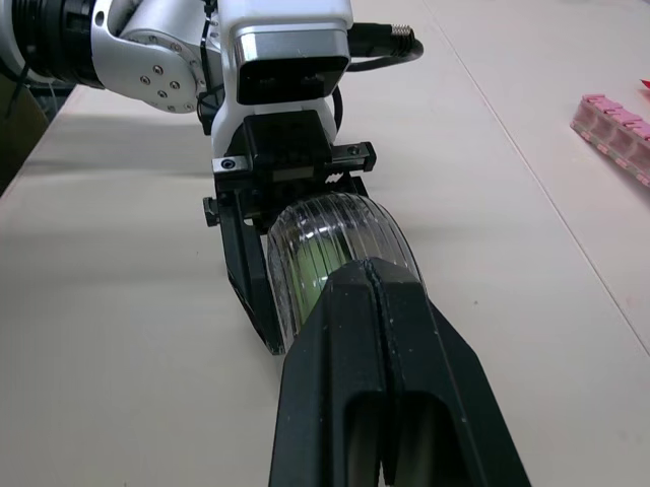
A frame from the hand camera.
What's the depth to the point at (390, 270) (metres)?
About 0.08 m.

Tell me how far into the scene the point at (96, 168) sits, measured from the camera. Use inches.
About 11 in.

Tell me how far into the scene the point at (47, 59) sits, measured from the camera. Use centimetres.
About 22 cm.

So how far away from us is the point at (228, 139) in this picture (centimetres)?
About 17 cm.

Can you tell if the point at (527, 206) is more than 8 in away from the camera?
Yes.

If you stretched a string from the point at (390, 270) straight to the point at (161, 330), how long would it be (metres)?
About 0.15 m.

